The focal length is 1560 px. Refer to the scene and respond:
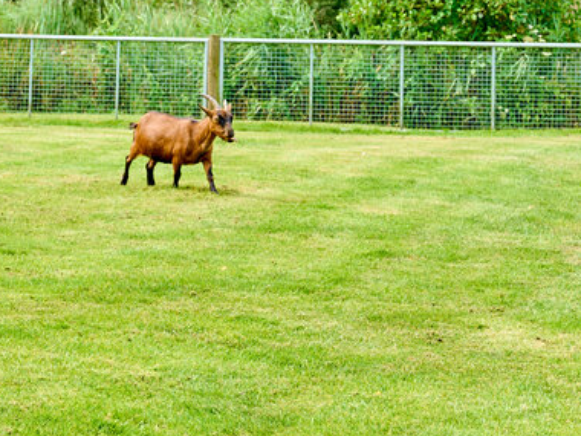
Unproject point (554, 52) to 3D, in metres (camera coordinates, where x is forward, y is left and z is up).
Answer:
(24.64, -4.18, 2.62)

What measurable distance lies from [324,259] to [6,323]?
2.97 m

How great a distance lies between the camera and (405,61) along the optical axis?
974 inches

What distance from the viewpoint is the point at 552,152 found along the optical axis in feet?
65.3

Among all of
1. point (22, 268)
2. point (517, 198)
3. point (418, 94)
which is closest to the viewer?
point (22, 268)

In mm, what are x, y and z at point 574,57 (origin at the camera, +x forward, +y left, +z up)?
(24499, -4471, 2532)

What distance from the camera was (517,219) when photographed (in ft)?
41.6

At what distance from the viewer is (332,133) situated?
23424 millimetres

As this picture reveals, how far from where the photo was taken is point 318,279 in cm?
952

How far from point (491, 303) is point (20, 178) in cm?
702

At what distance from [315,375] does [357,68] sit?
1817cm

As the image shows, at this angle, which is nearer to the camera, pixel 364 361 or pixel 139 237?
pixel 364 361

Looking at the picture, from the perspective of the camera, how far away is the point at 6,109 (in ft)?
84.7

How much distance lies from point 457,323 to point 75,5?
2480 cm

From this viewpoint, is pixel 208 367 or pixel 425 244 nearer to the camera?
pixel 208 367

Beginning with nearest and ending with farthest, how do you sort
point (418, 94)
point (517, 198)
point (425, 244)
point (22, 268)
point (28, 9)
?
point (22, 268) < point (425, 244) < point (517, 198) < point (418, 94) < point (28, 9)

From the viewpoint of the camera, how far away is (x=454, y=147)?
67.3 ft

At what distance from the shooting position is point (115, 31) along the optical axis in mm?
27894

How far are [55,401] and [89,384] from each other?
33 centimetres

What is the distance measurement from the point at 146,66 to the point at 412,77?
4326 mm

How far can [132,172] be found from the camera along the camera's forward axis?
15.7m

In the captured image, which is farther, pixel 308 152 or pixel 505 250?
pixel 308 152

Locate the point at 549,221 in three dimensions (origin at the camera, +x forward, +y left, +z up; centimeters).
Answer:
(1262, -210, -2)
